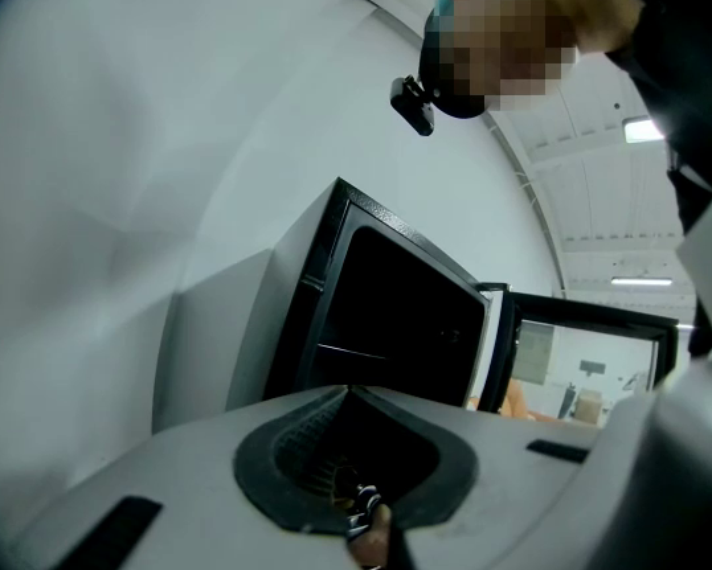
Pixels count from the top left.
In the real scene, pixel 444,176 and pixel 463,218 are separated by 10 inches, point to point.
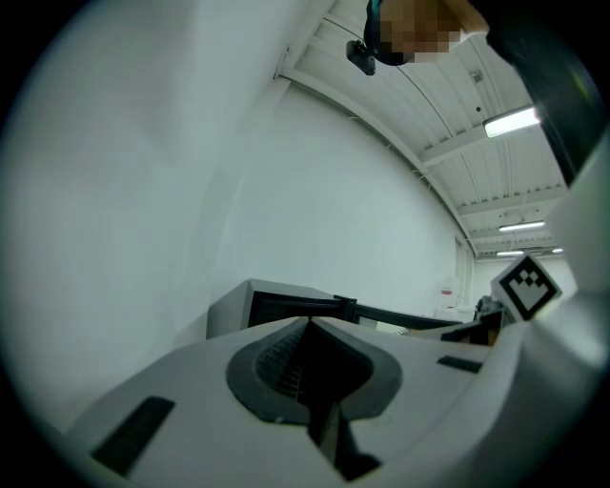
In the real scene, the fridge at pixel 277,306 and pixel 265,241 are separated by 17 inches, point to point.
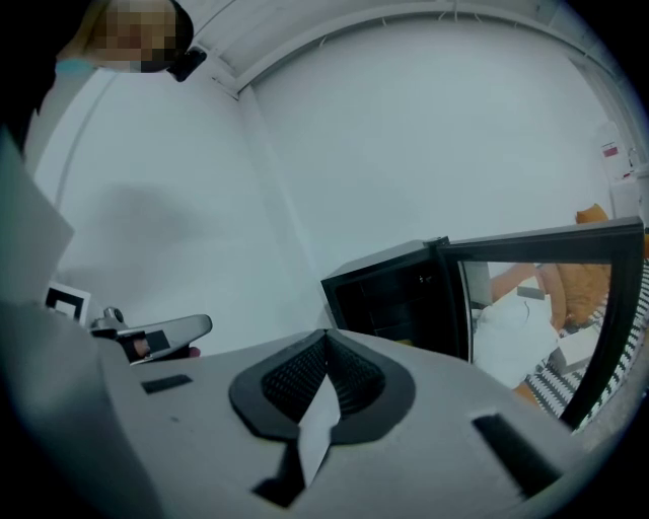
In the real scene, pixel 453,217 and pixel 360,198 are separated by 19 inches, point to point.
